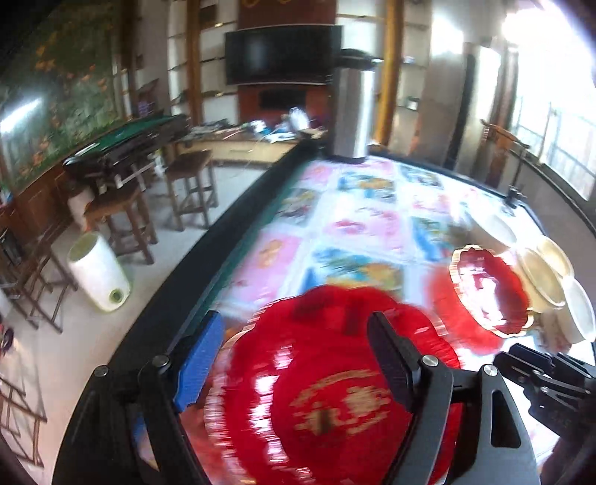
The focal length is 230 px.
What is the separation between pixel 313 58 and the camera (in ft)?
5.242

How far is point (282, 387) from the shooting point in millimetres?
174

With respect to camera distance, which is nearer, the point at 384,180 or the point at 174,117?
the point at 384,180

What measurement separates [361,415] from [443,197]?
1.620 ft

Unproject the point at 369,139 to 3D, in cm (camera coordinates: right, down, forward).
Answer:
(19.7, -30.3, 54.0)

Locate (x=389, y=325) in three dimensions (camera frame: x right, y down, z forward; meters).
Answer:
(0.043, 0.033, 0.096)

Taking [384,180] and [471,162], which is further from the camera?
[471,162]

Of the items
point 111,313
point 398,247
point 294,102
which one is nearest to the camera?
point 398,247

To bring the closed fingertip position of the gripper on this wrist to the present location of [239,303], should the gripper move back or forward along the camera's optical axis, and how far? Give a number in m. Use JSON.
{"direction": "forward", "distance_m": 0.103}

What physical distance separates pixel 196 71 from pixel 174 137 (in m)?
1.319

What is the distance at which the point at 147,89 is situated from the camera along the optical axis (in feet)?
6.650

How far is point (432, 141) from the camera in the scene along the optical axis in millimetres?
1830

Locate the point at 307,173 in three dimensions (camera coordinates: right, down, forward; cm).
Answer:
(2.5, -17.3, 47.9)

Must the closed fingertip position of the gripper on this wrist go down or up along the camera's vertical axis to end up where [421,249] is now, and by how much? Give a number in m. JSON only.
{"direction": "up", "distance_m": 0.040}

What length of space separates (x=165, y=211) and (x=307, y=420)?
1.933 meters

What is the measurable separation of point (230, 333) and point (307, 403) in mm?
98

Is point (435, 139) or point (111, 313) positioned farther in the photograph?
point (435, 139)

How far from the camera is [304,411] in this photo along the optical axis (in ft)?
0.521

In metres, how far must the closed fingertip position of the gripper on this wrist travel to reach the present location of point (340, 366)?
0.100

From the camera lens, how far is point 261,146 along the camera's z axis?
81.23 inches

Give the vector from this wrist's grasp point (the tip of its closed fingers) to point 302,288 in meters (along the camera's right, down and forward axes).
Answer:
(0.008, 0.004, 0.124)

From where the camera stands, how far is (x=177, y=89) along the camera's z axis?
203.9cm

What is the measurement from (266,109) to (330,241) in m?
2.441

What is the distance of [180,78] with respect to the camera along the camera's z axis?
6.370 ft

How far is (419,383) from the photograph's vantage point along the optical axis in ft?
0.202

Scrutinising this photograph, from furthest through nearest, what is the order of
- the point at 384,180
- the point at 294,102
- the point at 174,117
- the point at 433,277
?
the point at 294,102 > the point at 174,117 > the point at 384,180 > the point at 433,277

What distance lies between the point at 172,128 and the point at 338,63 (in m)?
1.495
